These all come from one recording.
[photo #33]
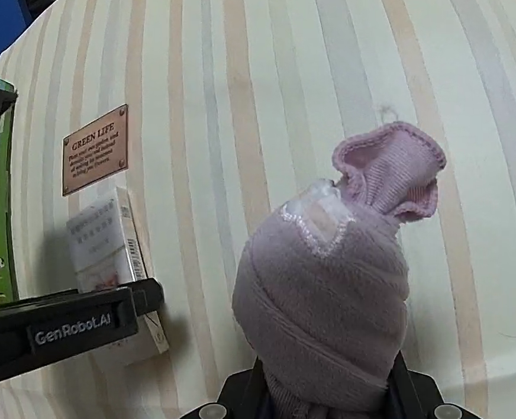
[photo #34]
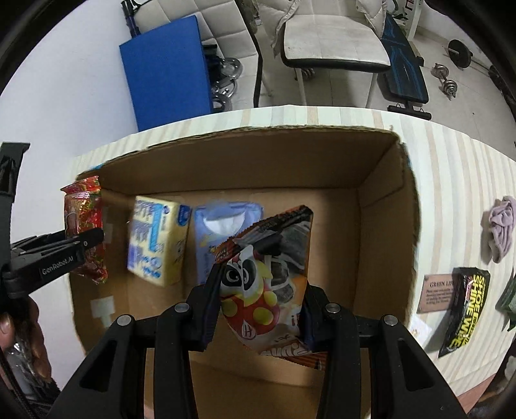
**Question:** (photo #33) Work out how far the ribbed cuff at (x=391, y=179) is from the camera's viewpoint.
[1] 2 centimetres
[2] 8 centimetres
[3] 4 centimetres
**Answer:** 2

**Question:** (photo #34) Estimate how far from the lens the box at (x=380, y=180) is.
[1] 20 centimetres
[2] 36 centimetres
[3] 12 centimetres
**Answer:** 3

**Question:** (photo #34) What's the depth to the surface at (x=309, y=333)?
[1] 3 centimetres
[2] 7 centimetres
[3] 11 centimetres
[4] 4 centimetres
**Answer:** 2

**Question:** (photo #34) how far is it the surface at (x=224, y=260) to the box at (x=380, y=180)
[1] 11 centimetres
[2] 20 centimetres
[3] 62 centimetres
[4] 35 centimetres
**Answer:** 1

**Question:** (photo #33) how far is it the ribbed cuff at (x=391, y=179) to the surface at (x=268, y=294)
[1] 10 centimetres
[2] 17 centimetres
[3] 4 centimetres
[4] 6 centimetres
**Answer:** 3

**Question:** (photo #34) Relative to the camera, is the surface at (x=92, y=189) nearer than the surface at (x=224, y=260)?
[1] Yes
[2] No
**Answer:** 2

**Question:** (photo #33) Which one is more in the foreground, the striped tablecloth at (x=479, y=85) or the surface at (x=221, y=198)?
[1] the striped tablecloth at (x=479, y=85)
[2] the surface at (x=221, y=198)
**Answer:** 1

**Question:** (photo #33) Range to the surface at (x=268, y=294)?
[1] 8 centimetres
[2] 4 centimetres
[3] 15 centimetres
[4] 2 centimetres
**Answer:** 1

